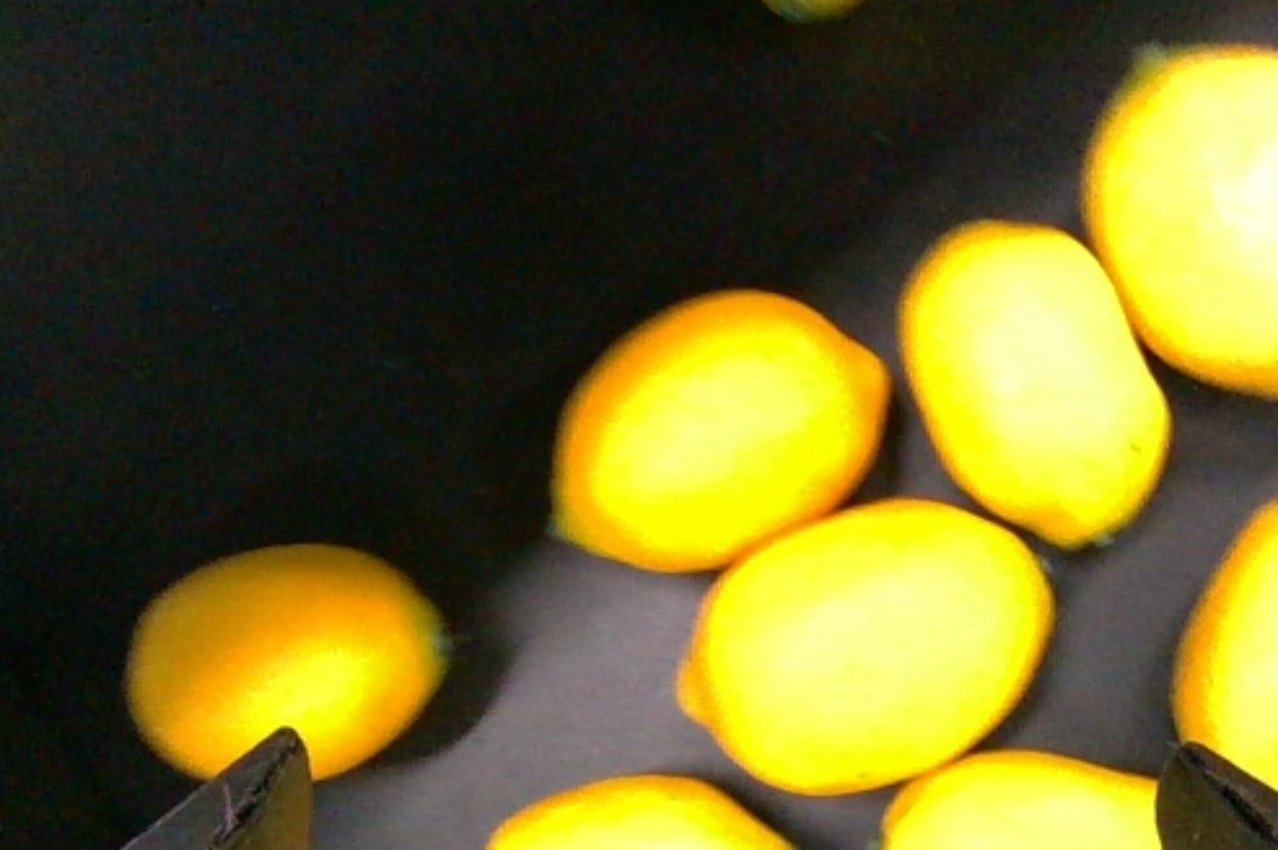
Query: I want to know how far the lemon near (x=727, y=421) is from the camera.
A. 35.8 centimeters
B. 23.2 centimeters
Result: B
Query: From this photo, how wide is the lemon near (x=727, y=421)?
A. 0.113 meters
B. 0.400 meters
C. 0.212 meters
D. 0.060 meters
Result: D
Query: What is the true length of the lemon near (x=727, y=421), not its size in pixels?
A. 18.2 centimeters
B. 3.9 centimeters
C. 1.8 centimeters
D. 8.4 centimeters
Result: D
